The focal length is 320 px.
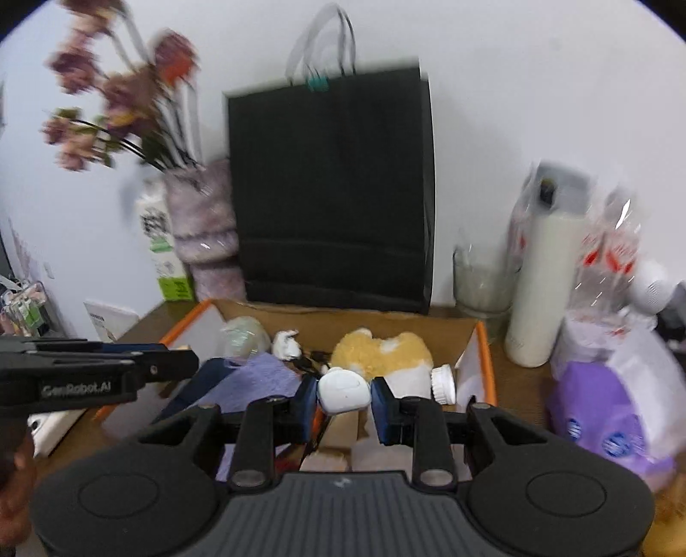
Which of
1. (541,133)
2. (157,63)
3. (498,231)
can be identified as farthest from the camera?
(498,231)

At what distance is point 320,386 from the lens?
0.468ft

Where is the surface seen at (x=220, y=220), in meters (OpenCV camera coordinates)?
(-0.176, -0.123, 0.414)

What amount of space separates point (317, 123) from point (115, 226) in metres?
0.661

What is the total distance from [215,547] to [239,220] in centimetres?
40.6

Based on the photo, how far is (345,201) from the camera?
13.20 inches

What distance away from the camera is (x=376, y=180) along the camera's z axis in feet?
1.017

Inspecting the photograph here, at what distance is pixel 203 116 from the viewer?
414mm

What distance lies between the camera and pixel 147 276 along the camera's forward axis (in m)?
0.693

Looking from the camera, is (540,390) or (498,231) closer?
(540,390)

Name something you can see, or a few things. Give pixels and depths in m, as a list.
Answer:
- fluffy yellow plush toy (380,349): 0.305 m
- small white rounded case (344,391): 0.138 m

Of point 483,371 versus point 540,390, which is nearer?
point 483,371

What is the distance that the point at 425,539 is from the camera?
0.131 ft

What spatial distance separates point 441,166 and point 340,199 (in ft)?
0.496

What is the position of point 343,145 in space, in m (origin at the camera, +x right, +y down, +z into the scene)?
(-0.002, -0.170, 0.305)

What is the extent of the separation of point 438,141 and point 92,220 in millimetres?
901

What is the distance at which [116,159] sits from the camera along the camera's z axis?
54.0cm

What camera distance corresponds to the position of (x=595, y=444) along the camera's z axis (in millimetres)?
173
